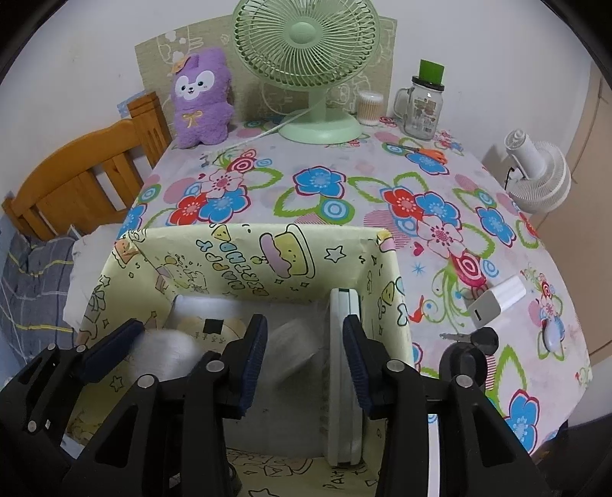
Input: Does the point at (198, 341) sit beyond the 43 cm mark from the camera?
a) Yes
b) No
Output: b
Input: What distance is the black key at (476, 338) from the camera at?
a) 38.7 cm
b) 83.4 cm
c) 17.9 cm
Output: c
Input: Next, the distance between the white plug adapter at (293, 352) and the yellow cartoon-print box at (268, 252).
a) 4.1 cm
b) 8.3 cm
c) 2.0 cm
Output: b
